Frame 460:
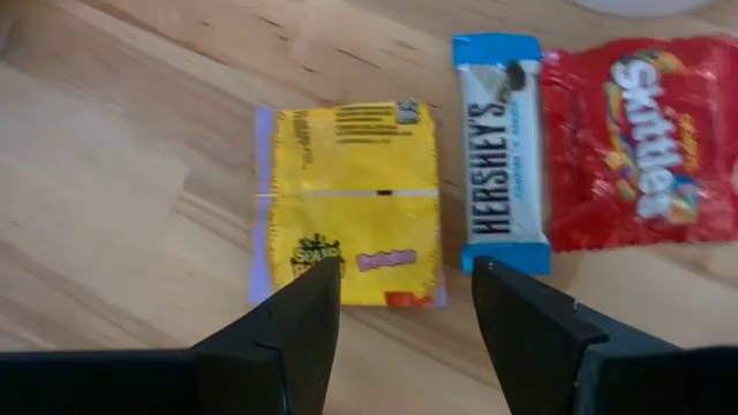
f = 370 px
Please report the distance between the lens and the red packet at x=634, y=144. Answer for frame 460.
13.8cm
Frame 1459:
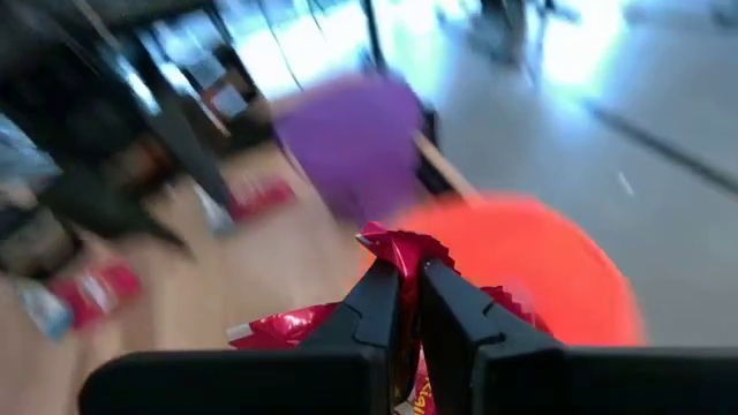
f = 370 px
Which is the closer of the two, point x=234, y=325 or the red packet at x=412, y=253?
the red packet at x=412, y=253
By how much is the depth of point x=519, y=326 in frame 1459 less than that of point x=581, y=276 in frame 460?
8.2cm
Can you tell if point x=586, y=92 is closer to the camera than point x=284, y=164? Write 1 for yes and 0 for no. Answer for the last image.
0
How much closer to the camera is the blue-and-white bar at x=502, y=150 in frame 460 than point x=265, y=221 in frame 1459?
31.6cm
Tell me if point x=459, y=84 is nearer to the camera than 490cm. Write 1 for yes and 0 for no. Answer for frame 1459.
1
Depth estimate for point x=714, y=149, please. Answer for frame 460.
13.5cm
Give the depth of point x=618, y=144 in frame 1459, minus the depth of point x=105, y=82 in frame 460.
148.6cm
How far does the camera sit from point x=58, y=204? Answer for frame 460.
18.1cm
